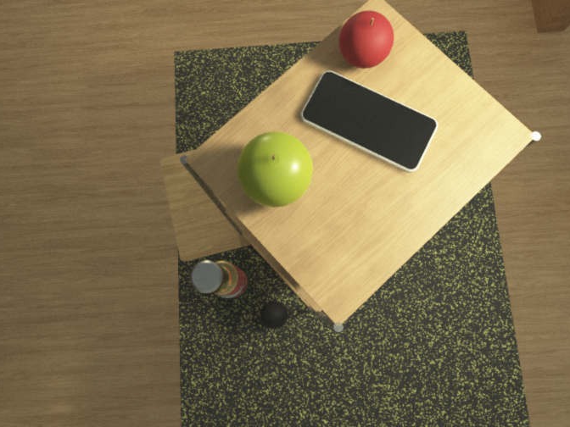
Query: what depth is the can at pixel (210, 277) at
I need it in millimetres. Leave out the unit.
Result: 683
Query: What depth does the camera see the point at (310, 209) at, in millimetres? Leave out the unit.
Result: 484
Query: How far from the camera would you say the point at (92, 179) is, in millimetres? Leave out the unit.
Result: 2047
